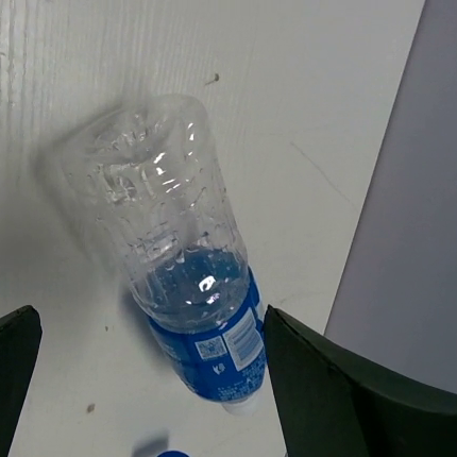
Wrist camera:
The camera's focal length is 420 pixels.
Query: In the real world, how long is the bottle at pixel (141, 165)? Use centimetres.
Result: 16.5 centimetres
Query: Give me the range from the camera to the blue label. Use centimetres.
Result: 21.4 centimetres
